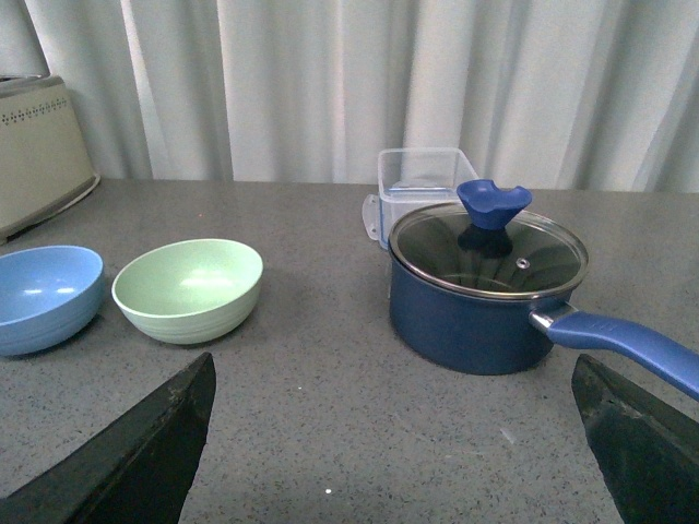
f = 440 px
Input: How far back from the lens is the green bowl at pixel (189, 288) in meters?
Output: Approximately 0.459 metres
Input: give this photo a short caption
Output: bowls and a lidded pot on a counter
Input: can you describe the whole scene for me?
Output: two bowls, one blue and one pale green, sit on the left side of a gray speckled surface, near a beige object that's partly cut off. on the right is a navy pot with a glass lid and a blue handle, with a clear plastic container behind it. a white curtain hangs in the background, and two dark gripper fingers reach in from the bottom corners.
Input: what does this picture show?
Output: a gray speckled countertop with a blue bowl, a light green bowl, a lidded navy pot and a clear plastic container, with dark gripper fingers at the bottom edges.
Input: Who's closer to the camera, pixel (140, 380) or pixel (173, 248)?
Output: Pixel (140, 380)
